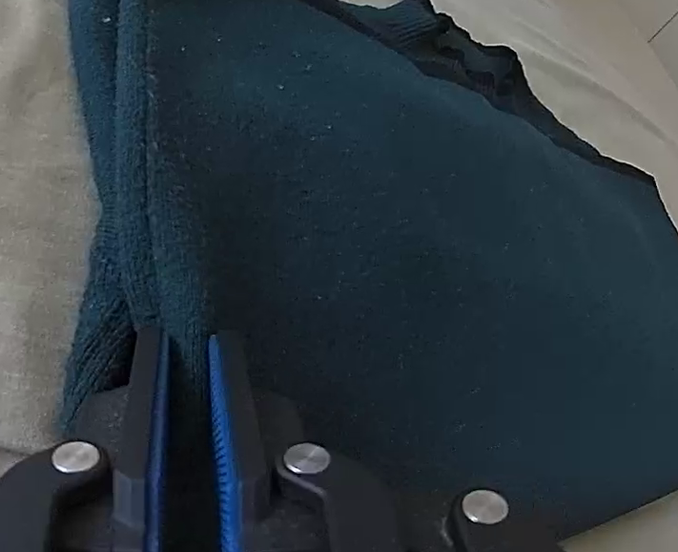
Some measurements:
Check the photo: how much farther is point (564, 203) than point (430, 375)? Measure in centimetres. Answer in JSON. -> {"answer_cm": 12.1}
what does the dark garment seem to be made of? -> it looks like a soft knitted fabric.
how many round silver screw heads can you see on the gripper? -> three of them
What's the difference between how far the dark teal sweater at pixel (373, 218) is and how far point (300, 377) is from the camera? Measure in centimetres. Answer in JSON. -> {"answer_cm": 4.3}
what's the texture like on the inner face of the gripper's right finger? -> it has a row of fine ridges running along it.
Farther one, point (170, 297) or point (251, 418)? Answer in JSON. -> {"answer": "point (170, 297)"}
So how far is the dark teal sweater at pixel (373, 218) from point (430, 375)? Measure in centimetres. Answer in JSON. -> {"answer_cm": 5.6}
